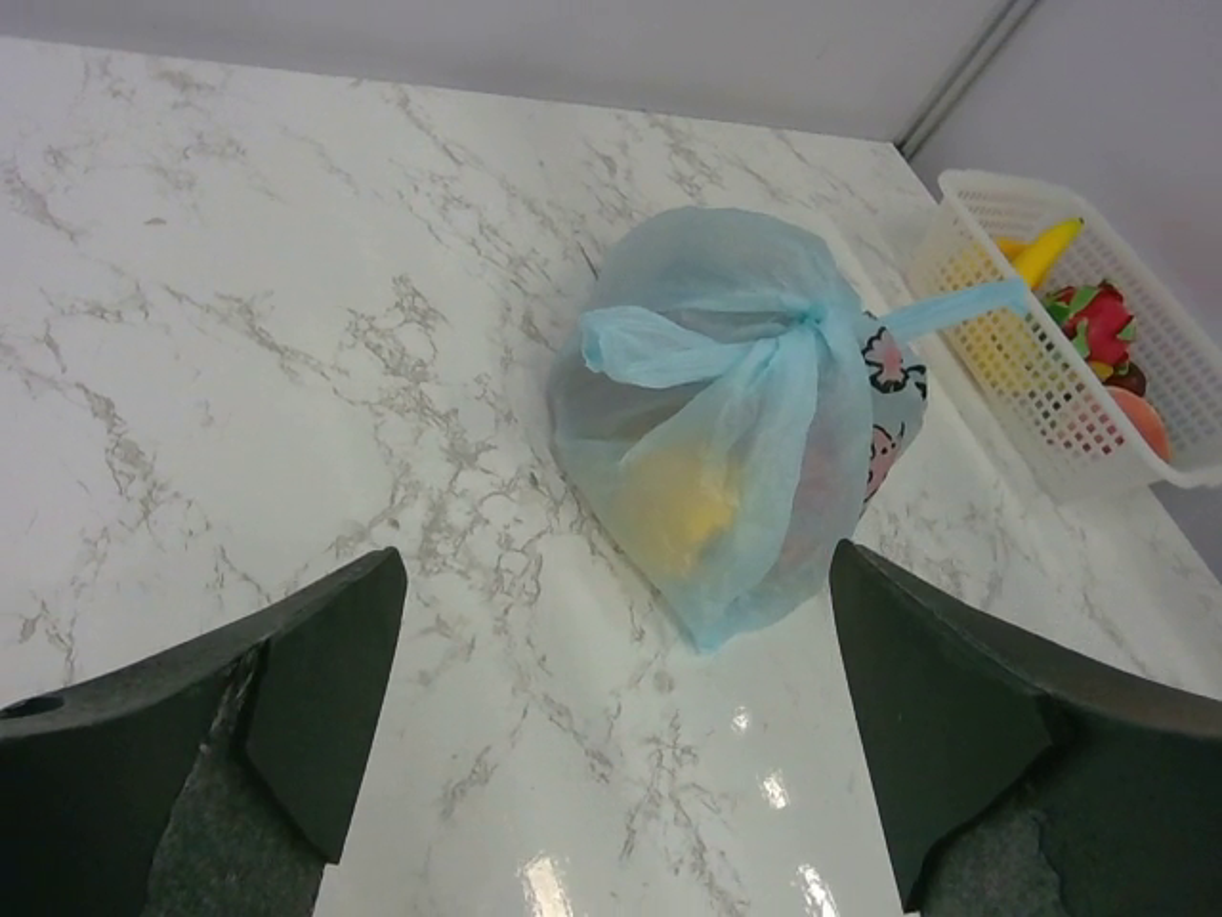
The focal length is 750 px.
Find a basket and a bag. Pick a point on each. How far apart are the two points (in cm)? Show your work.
Basket: pixel (1083, 449), depth: about 61.3 cm
Bag: pixel (736, 409), depth: about 41.5 cm
Difference in the image plane: about 31.9 cm
Depth difference = 61.3 - 41.5 = 19.8 cm
Straight-line distance = sqrt(difference in the image plane^2 + depth difference^2) = sqrt(31.9^2 + 19.8^2) = 37.5 cm
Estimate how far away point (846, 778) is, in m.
0.441
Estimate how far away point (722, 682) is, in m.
0.444
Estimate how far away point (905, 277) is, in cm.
76.4
